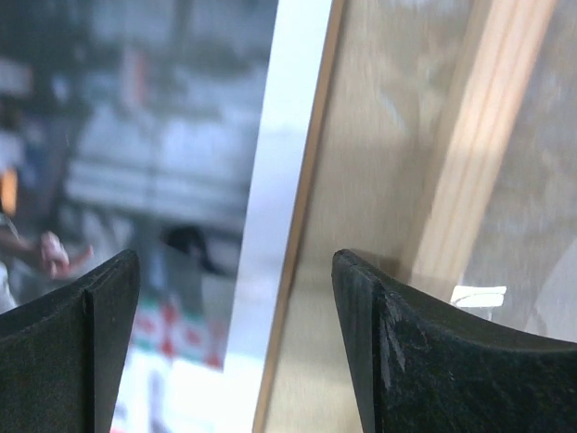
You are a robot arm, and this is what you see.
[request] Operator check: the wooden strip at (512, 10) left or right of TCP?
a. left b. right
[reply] b
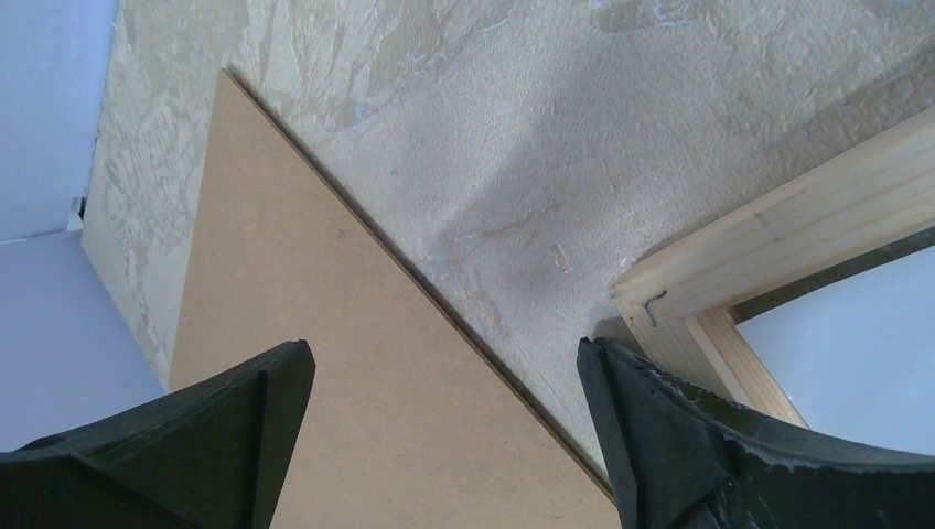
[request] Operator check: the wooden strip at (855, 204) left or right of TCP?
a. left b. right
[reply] b
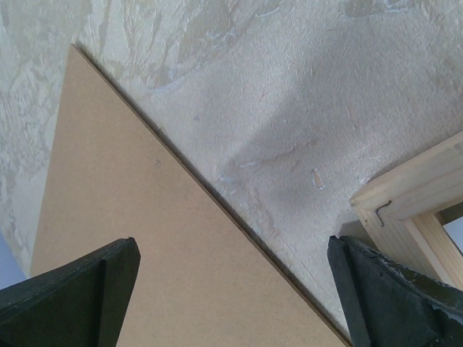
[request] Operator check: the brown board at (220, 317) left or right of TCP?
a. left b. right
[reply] a
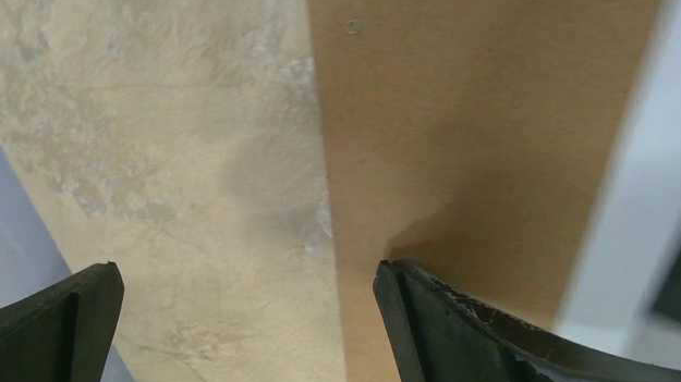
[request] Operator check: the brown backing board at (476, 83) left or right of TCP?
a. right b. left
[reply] a
